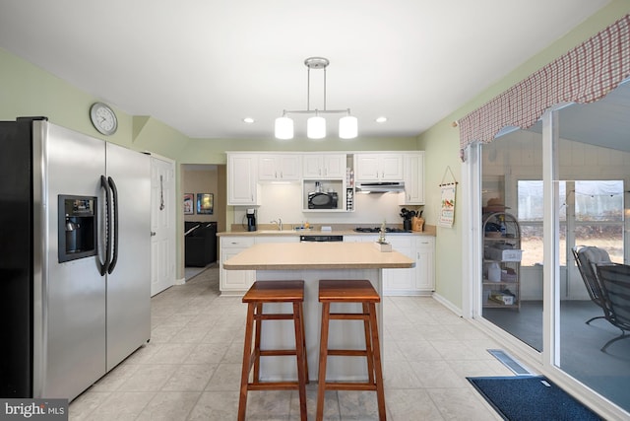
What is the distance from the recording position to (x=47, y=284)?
1.80 m

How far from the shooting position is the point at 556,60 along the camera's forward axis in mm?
2141

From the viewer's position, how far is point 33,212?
178 centimetres

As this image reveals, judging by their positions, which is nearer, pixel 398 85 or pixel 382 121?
pixel 398 85

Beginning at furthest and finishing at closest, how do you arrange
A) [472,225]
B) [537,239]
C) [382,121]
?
[382,121]
[472,225]
[537,239]

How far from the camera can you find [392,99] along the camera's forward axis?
3.39 metres

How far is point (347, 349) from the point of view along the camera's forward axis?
2230mm

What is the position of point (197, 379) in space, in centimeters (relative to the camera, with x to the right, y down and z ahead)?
(-89, 127, 236)

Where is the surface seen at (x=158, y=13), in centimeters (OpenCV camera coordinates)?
(-95, -120, 191)

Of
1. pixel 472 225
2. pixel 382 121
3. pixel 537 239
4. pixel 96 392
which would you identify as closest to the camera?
pixel 96 392

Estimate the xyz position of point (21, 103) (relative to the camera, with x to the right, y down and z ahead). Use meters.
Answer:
(-2.35, -0.86, 2.51)

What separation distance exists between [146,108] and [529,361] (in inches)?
181

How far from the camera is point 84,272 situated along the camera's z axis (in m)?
2.08

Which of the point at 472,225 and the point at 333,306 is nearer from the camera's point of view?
the point at 333,306

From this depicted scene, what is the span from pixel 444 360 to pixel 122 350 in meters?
2.63

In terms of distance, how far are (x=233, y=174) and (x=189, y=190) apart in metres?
4.00

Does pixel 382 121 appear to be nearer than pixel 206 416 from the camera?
No

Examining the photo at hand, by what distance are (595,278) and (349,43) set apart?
2.37 m

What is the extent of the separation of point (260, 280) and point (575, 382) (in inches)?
89.2

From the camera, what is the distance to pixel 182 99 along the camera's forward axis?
3.41 metres

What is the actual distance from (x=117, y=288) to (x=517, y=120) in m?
3.45

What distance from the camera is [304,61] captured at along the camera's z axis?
8.26ft

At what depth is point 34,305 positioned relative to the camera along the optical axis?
5.82 feet
